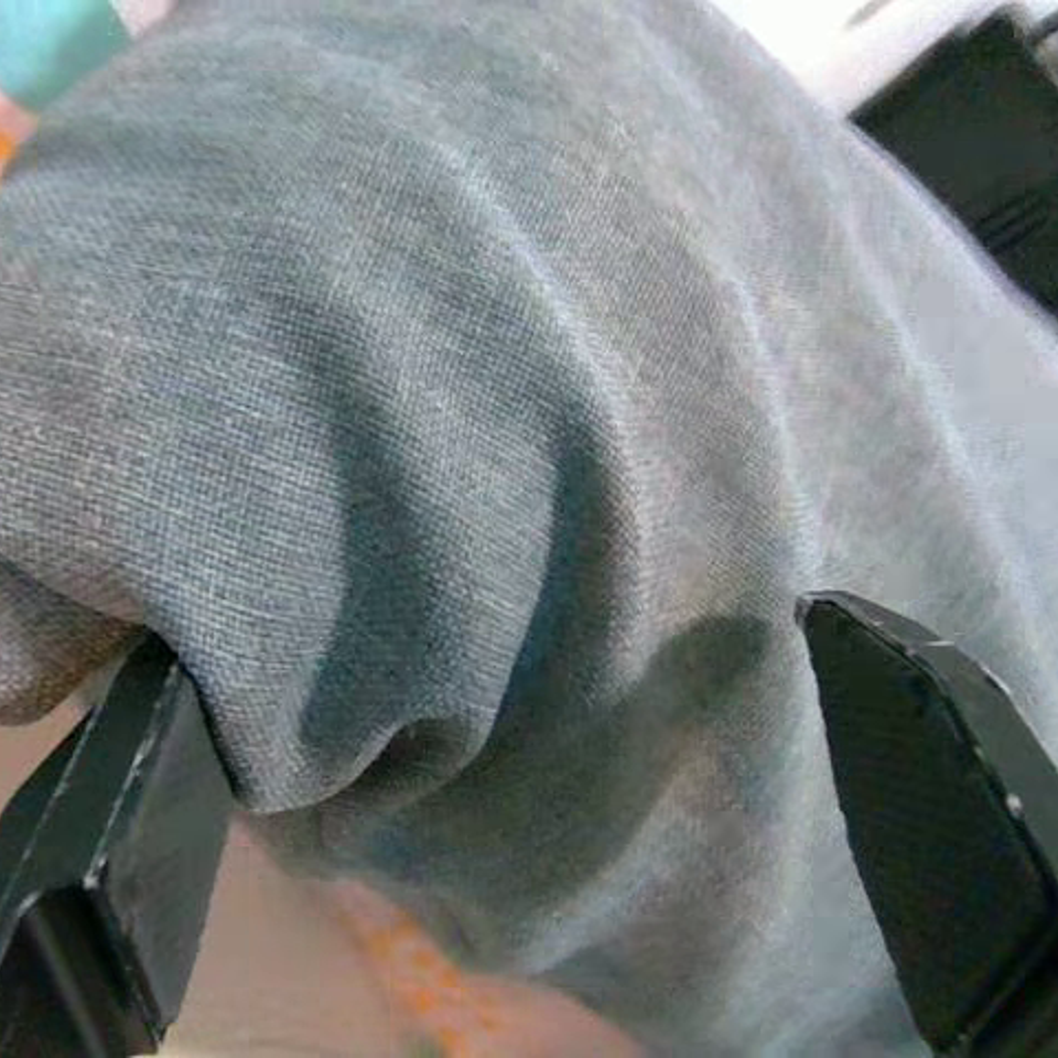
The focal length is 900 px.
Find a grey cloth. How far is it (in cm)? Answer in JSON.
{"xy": [486, 441], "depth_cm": 9.7}
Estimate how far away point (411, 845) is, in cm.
12.3
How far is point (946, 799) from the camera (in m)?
0.081
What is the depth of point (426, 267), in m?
0.097
